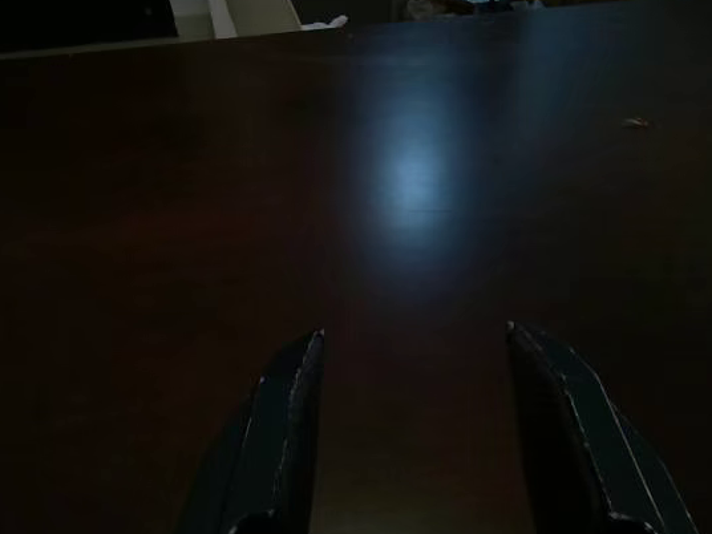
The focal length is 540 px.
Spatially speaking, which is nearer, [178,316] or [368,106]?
[178,316]

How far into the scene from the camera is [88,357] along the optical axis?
0.778 ft

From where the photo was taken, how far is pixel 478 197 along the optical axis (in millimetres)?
324

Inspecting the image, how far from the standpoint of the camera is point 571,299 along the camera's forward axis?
10.04 inches

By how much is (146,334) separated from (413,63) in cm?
37.1

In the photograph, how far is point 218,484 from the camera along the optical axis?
0.069m

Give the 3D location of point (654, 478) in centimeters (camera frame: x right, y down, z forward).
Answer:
(3.8, 2.7, 6.7)

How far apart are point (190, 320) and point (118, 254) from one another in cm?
7.2

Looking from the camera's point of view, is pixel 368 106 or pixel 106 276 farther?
pixel 368 106

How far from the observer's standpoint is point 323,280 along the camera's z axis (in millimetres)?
269

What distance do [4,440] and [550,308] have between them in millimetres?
233

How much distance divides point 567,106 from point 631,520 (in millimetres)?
414

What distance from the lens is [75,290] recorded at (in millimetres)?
272

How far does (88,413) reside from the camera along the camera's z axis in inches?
8.44

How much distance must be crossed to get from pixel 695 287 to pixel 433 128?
0.210 meters

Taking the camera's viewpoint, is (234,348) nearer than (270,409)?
No

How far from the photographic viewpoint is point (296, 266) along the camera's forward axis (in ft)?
0.917

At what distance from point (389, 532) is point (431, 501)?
0.056ft

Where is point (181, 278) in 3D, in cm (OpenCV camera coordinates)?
(-8.8, 0.6, 27.6)

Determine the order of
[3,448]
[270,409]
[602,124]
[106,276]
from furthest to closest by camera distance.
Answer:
[602,124] → [106,276] → [3,448] → [270,409]

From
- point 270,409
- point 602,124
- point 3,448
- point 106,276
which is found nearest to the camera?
point 270,409

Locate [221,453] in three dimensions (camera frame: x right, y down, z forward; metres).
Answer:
(-0.018, 0.026, 0.074)

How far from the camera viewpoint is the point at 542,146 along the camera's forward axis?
372 millimetres
